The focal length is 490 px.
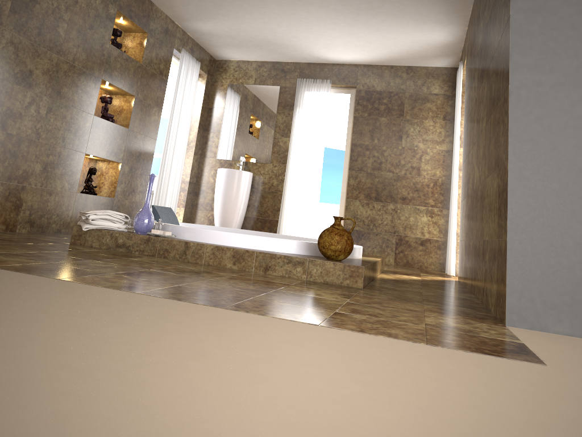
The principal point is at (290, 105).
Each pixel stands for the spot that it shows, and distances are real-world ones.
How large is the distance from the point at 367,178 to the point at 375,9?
7.37 ft

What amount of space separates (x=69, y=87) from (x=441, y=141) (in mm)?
4229

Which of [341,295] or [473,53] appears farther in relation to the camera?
[473,53]

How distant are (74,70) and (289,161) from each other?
119 inches

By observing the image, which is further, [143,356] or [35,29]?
[35,29]

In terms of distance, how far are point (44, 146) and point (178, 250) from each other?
1638 millimetres

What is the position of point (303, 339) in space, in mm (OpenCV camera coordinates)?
(34, 644, 1350)

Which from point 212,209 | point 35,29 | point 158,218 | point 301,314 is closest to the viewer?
point 301,314

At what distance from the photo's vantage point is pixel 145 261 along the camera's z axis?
284cm

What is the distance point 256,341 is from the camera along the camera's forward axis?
1265 millimetres

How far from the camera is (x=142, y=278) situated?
2132 millimetres

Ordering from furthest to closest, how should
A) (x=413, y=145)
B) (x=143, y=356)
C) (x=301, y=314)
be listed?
(x=413, y=145), (x=301, y=314), (x=143, y=356)

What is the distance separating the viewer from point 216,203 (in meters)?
6.15

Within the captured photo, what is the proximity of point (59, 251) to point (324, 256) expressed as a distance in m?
1.57

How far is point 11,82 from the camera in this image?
3.64m

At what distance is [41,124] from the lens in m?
3.94

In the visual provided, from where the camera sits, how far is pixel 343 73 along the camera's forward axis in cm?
660

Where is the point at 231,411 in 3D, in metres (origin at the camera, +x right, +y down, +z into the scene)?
(-0.10, 0.49, 0.79)

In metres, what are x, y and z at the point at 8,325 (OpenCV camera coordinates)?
(-0.65, 0.50, 1.12)

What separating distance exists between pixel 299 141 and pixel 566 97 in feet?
14.5

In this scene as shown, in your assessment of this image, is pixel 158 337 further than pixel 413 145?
No

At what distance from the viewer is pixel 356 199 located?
6121 millimetres

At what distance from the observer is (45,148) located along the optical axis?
157 inches
